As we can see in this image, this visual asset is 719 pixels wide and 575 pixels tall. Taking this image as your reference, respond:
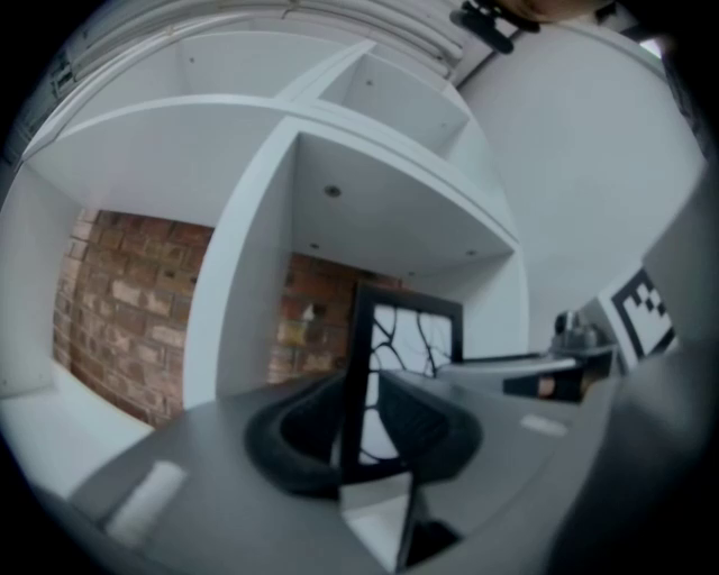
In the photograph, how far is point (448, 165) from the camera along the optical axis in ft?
0.420

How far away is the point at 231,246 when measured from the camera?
0.198 feet

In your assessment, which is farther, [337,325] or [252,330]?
[337,325]

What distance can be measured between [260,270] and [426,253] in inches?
7.90

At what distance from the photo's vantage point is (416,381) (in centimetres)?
7.6

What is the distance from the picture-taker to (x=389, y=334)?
10.9cm

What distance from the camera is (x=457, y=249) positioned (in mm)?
196

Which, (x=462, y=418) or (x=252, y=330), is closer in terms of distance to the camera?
(x=462, y=418)

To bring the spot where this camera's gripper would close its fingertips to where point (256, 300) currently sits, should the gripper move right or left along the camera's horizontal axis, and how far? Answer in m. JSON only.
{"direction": "left", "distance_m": 0.082}

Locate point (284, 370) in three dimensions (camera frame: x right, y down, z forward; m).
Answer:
(-0.164, 0.176, 0.323)

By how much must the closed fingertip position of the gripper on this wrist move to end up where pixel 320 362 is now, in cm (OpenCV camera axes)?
(-9.9, 11.2, 24.3)

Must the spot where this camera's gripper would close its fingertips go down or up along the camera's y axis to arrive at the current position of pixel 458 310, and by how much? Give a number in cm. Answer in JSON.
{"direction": "up", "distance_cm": 3.3}

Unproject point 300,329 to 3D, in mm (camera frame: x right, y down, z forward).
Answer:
(-131, 90, 346)

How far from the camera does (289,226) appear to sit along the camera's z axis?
0.177 metres

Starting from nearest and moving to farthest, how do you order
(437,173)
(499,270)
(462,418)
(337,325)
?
1. (462,418)
2. (437,173)
3. (499,270)
4. (337,325)

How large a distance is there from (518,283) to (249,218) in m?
0.257

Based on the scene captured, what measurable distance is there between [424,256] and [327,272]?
0.747 ft

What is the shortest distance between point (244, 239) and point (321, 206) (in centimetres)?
11.0

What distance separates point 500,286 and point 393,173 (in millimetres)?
189

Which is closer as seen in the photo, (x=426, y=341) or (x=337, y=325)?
(x=426, y=341)

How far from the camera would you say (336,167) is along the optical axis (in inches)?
4.24

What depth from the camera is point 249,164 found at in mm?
67

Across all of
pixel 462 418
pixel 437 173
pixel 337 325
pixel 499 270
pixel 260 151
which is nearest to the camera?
pixel 462 418

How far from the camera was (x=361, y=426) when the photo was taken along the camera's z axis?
91mm

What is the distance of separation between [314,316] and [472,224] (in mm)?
329

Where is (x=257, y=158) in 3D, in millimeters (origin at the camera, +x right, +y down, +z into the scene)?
(-55, -69, 68)

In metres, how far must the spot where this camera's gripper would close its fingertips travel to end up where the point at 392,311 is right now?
0.040
